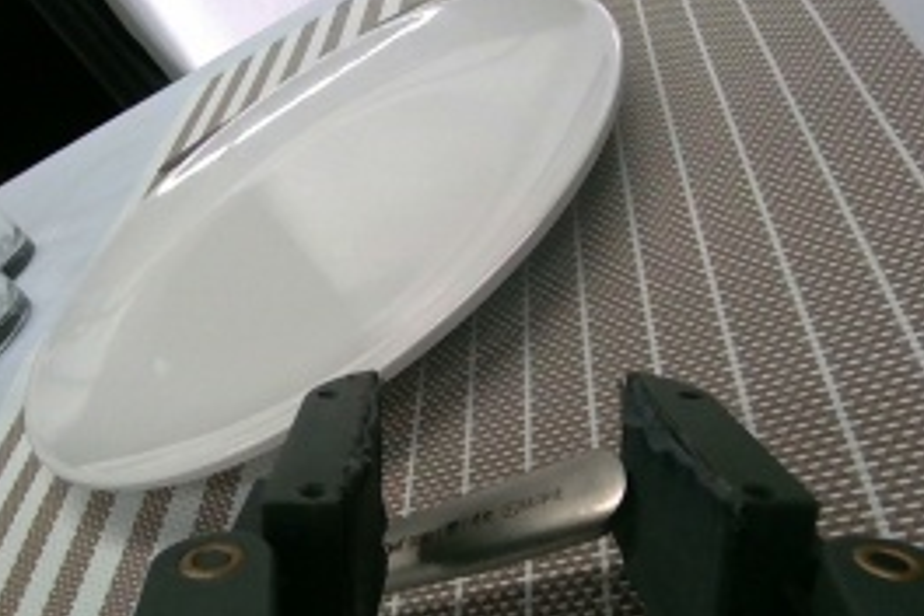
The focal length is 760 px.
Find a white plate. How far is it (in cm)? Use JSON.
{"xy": [344, 218], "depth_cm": 23.4}
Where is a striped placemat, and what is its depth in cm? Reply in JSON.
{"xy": [817, 250], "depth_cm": 13.7}
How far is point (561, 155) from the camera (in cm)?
16.7
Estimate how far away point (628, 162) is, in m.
0.183
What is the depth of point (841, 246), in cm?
13.5
